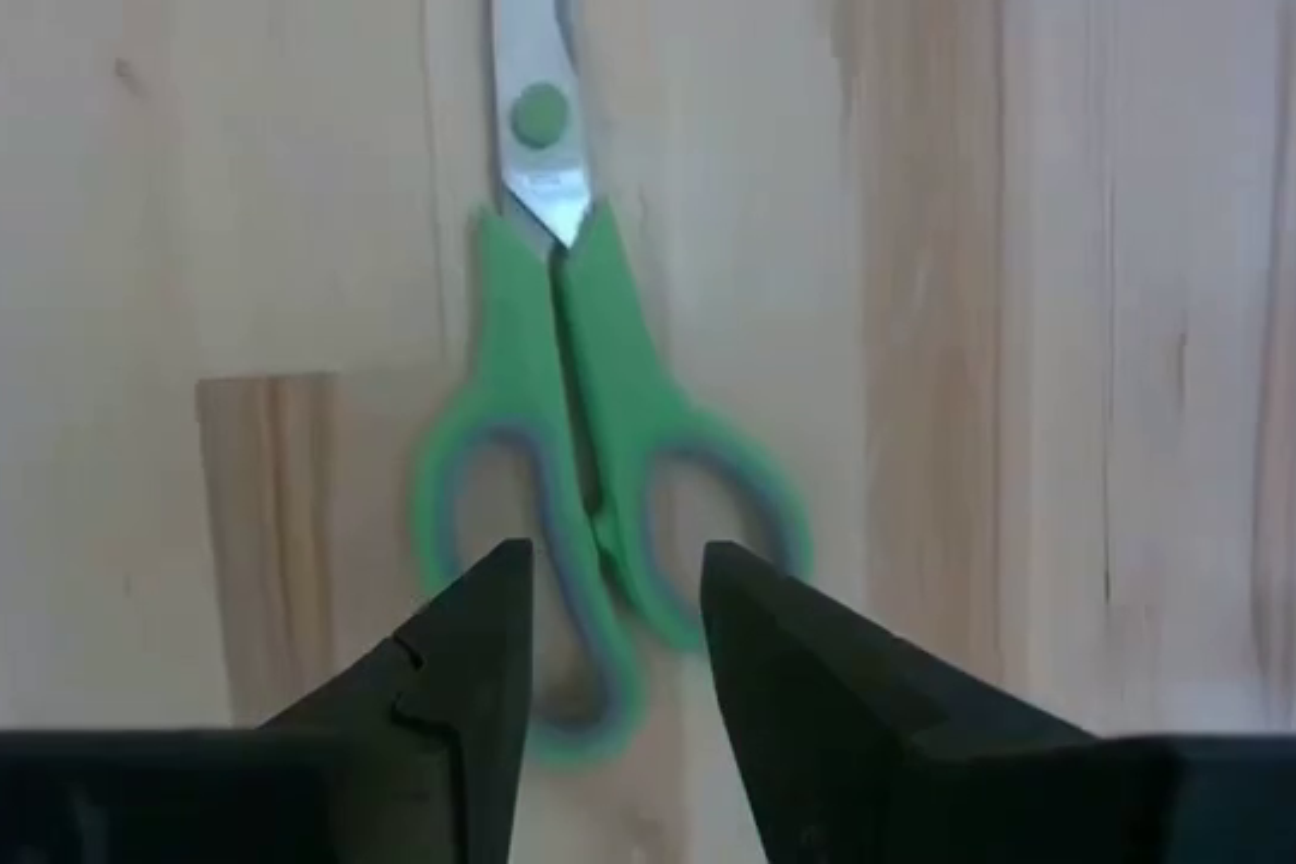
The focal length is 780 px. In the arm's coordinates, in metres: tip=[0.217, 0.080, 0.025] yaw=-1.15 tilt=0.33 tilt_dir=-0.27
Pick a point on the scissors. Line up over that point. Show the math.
Scissors: at (618, 373)
Going straight down, the gripper lands at: (557, 512)
Gap right in the picture ≈ 0.012 m
Gap up in the picture ≈ 0.026 m
Picture right, in the arm's axes = (cos(yaw), sin(yaw)) = (cos(-1.15), sin(-1.15)) = (0.408, -0.913)
Picture up, in the arm's axes = (-sin(yaw), cos(yaw)) = (0.913, 0.408)
Move = gap right × picture right + gap up × picture up = 0.012 × (0.408, -0.913) + 0.026 × (0.913, 0.408) = (0.029, 0.000) m
Goal = tip + move = (0.217, 0.080) + (0.029, 0.000) = (0.246, 0.080) m
Distance to move = √(0.029² + 0.000²) = 0.029 m
Already lined up (within 0.02 m)? 0.029 ≥ 0.02, so no
